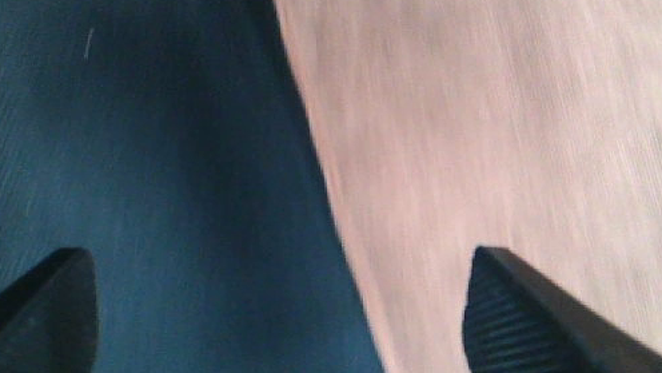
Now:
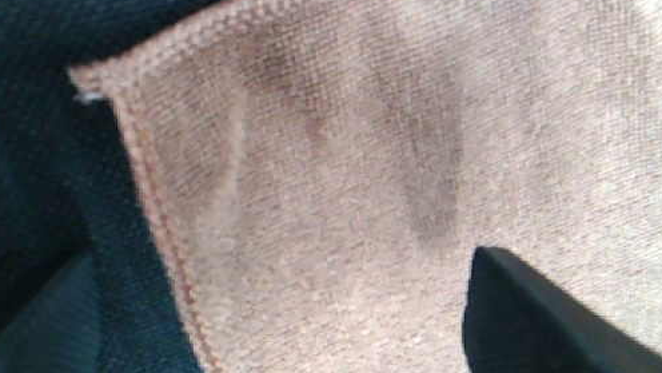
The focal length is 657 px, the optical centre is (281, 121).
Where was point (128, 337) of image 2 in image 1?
[250, 62]
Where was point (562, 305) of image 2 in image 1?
on the gripper
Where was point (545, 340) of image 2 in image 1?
on the gripper
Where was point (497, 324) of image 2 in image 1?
on the gripper
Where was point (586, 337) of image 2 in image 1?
on the gripper
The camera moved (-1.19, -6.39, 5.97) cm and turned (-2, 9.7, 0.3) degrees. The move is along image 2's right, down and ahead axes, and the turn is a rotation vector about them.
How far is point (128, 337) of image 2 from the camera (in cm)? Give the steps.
Same point in image 1: (250, 62)
Lens distortion: small
Corrected for the turn = (250, 62) rotated by (2, -9.7, -0.3) degrees = (136, 38)
Parallax in y = 38 - 337 = -299 px
Pixels from centre = 38 - 121 = -83 px
Depth = (focal length * move down - pixels from centre * move ahead) / parallax = (657 * (-6.39) - (-83) * 5.97) / (-299) = (-4198.23 - (-495.51)) / (-299) = -3702.72 / (-299) = 12.4 cm
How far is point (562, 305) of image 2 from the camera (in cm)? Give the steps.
Same point in image 1: it moves with the camera, so can't triangulate
Depth: about 9.5 cm
